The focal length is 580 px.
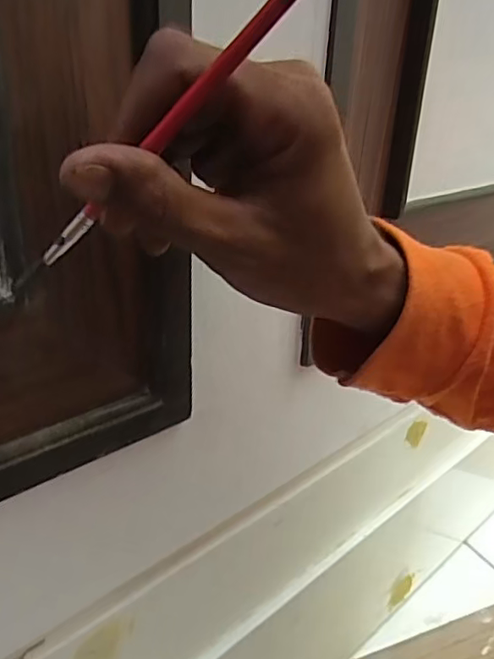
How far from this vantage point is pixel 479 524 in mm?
843

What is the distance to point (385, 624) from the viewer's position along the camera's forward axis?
2.210ft

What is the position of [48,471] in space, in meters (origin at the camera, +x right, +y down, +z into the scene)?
(-0.098, 0.070, 0.276)

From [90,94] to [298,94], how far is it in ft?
0.344

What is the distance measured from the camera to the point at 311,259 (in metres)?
0.210

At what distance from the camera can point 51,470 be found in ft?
0.906

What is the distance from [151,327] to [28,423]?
79 millimetres

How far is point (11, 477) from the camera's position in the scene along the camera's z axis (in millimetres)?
262

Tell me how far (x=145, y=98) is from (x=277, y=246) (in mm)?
63

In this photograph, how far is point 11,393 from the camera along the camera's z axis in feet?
0.849

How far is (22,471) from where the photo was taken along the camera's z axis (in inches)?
10.44

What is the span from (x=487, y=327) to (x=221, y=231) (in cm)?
15.0

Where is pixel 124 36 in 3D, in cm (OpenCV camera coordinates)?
(-5.2, -12.3, 25.0)

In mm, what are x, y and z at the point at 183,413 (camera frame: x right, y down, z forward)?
(-37, 49, 330)

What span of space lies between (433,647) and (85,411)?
1.865 feet

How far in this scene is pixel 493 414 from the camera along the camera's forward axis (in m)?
0.328

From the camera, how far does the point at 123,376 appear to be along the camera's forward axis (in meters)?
0.306

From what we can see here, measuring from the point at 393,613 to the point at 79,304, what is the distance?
1.965 ft
